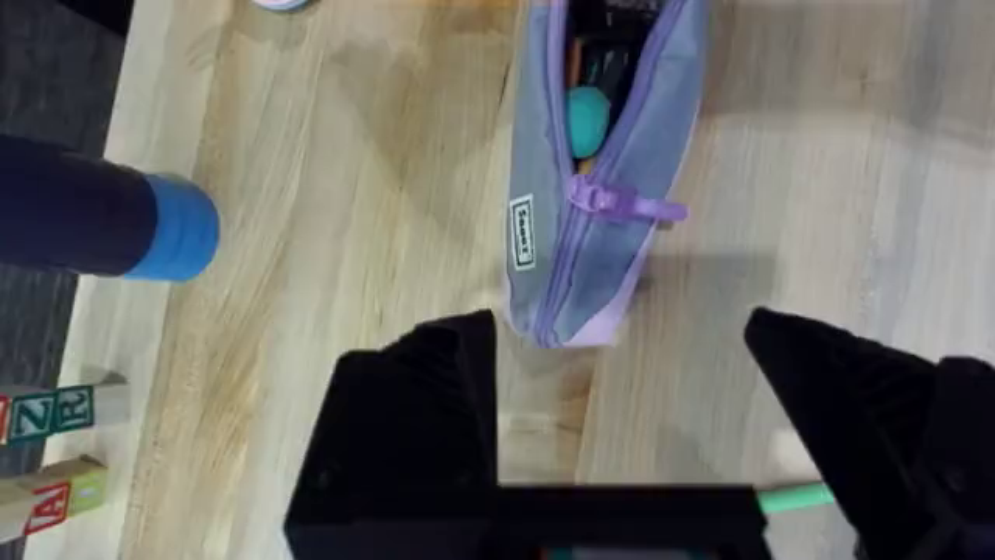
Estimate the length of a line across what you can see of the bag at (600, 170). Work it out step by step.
True size: about 8.6 cm
Edges: (513, 162), (674, 178)
Size in pixels = sqrt((674 - 513)^2 + (178 - 162)^2) = 162 px
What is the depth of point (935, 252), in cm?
31.1
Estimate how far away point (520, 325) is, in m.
0.316
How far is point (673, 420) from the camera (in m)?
0.338
